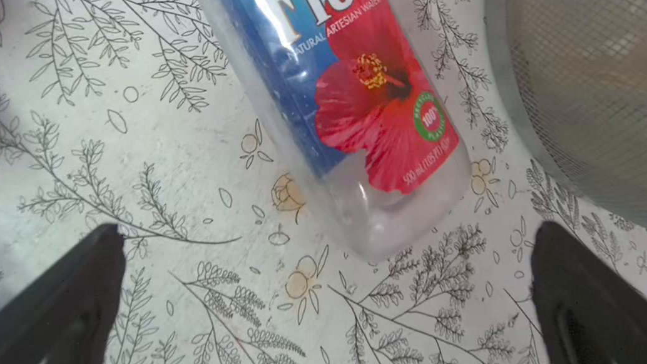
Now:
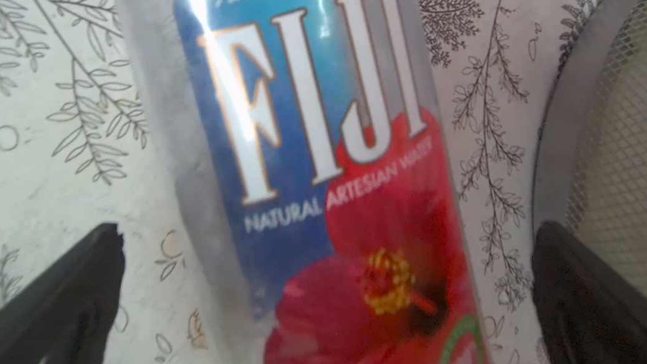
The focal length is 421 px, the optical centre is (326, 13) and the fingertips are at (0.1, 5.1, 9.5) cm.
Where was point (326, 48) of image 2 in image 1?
out of view
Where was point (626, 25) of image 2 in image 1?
out of view
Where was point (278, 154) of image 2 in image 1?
[295, 13]
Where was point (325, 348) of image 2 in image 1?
[346, 112]
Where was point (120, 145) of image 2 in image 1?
[200, 85]
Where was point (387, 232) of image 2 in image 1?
[364, 46]
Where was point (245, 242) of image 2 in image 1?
[289, 67]
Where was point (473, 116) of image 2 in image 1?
[432, 19]
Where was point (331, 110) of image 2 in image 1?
out of view
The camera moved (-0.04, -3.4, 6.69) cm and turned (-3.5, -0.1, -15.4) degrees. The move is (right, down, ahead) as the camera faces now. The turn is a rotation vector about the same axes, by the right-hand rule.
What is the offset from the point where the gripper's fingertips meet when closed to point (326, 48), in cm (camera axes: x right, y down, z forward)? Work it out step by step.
In image 1: out of view, so can't triangulate
Depth ≈ 7.5 cm
Right of the camera = (x − centre x) × depth / focal length = (326 − 326) × 7.5 / 421 = 0.0 cm
Down from the camera = (y − centre y) × depth / focal length = (48 − 13) × 7.5 / 421 = 0.6 cm
From the fingertips = (right, down, depth) − fingertips = (0.0, 0.6, 7.5) − (0.1, 5.1, 9.5) = (-0.1, -4.5, -2.0) cm
Between the fingers? no
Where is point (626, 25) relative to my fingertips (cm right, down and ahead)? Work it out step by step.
In image 1: out of view, so can't triangulate
Depth ≈ 17.2 cm
Right of the camera = (x − centre x) × depth / focal length = (626 − 326) × 17.2 / 421 = 12.3 cm
Down from the camera = (y − centre y) × depth / focal length = (25 − 13) × 17.2 / 421 = 0.5 cm
From the fingertips = (right, down, depth) − fingertips = (12.3, 0.5, 17.2) − (0.1, 5.1, 9.5) = (12.2, -4.6, 7.7) cm
Between the fingers? no
